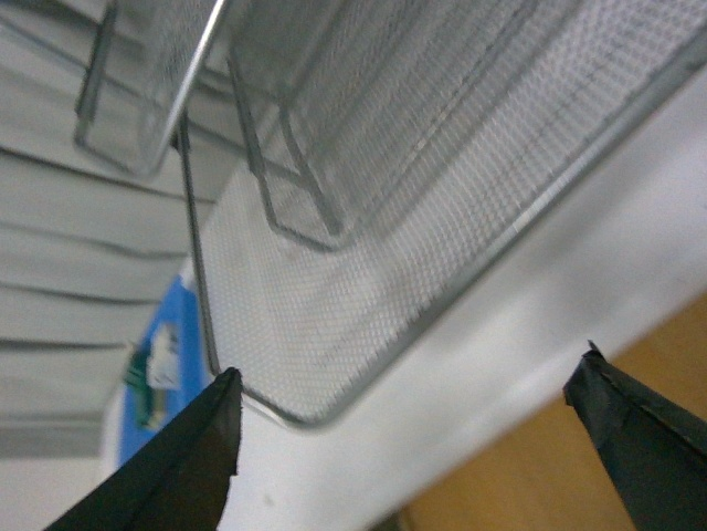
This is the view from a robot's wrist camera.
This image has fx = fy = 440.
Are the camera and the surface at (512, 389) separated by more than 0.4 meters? No
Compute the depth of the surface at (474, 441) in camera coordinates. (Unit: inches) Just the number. 8.9
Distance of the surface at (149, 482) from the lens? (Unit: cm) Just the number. 6.6
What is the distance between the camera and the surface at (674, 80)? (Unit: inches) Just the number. 4.2
